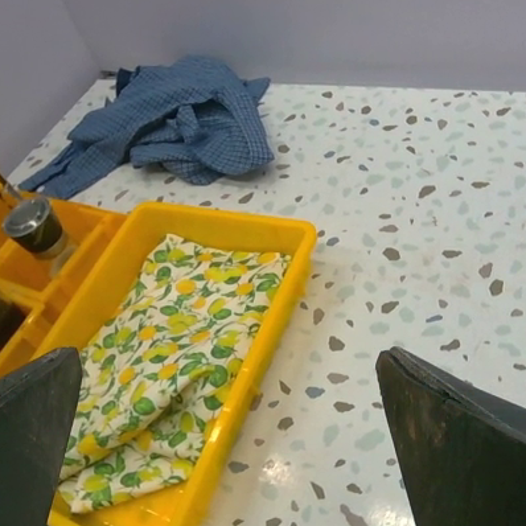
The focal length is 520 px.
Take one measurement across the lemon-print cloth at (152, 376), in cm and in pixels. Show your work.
Actual size ≈ 32.0 cm
Endpoints: (90, 509), (212, 250)
Size in the image = sqrt((212 - 90)^2 + (509 - 250)^2) = 286 px
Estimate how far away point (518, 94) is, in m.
0.67
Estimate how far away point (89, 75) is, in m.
1.06
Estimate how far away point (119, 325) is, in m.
0.60
